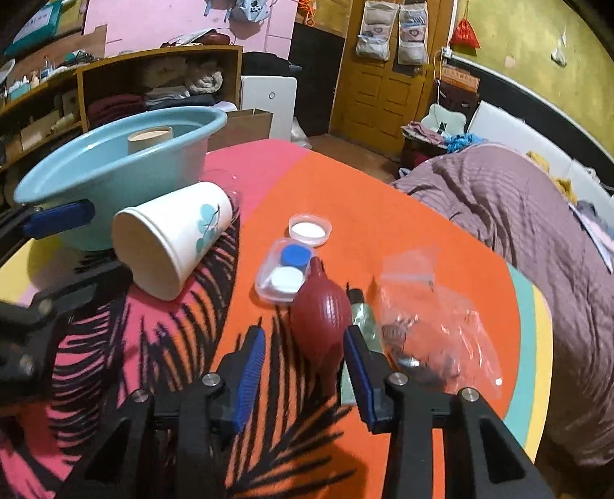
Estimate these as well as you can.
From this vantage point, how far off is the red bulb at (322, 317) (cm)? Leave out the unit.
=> 13.8
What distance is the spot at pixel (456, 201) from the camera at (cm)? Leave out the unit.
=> 46.9
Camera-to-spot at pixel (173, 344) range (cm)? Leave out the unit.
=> 14.0
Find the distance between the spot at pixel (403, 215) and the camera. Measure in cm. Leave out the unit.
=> 30.2
